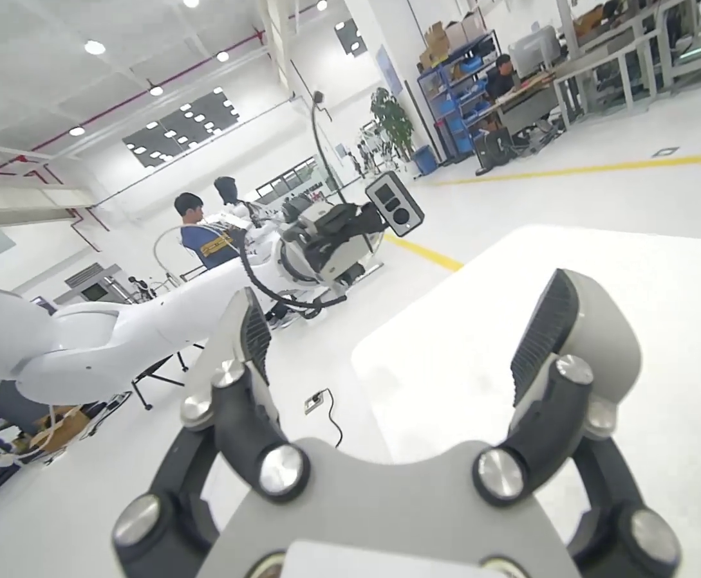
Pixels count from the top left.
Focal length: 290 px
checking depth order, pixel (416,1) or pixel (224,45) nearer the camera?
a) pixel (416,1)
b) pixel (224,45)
a

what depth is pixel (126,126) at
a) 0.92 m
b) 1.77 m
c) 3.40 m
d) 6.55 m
d

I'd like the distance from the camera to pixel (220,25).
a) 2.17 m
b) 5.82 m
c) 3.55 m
b

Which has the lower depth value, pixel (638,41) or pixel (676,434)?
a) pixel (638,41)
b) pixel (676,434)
b

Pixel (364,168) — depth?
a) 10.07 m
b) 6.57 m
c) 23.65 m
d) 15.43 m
b

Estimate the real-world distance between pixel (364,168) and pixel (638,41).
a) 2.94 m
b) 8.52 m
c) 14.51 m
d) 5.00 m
d

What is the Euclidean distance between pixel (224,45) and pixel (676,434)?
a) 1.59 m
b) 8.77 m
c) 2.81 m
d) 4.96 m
b

